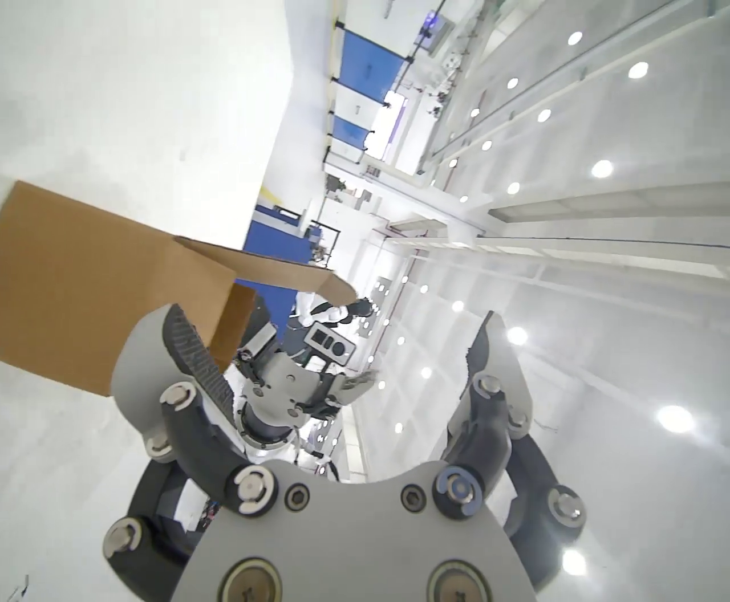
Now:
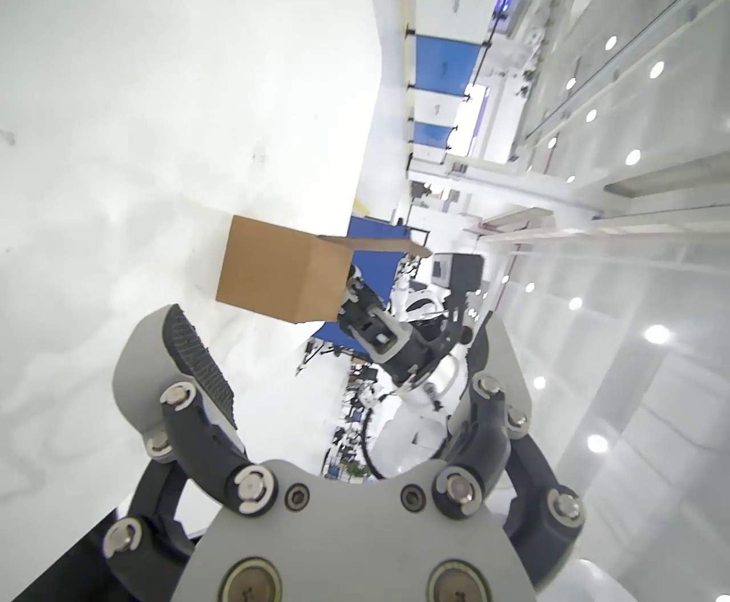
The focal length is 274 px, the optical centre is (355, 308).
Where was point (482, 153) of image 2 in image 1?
[394, 160]
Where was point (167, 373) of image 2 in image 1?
on the gripper
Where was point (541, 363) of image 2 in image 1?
[427, 355]
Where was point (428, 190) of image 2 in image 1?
[342, 185]
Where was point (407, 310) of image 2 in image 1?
[312, 312]
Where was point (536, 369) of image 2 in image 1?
[423, 361]
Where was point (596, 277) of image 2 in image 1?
[475, 286]
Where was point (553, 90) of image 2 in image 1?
[460, 116]
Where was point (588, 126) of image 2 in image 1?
[483, 154]
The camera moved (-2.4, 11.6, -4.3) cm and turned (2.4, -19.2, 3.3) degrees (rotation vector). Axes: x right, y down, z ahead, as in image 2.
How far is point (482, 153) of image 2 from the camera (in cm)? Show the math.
Match in image 1: (394, 160)
Lens distortion: small
With the camera's turn undone = (394, 160) rotated by (-2.4, 19.2, -3.3) degrees = (485, 155)
Parallax in x = 485 - 482 = 3 px, too small to triangulate
Estimated depth ≈ 636.8 cm
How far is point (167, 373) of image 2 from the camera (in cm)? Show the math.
Match in image 1: it moves with the camera, so can't triangulate
Estimated depth ≈ 7.4 cm
